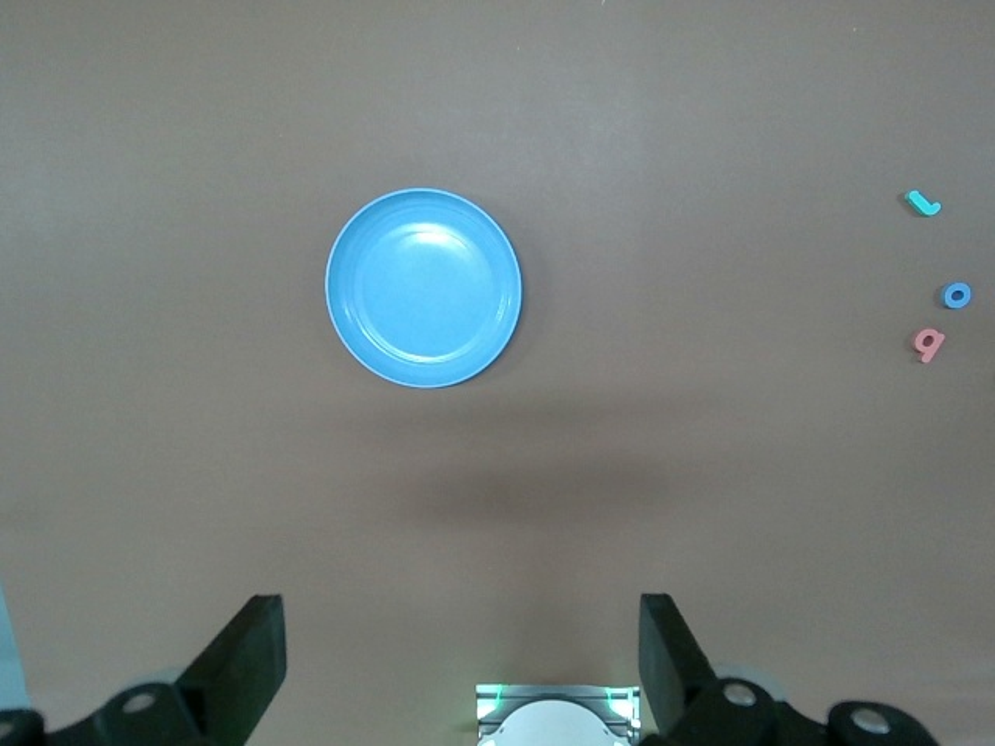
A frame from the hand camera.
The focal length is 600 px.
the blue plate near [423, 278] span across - 20 centimeters
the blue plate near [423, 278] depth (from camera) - 62 centimeters
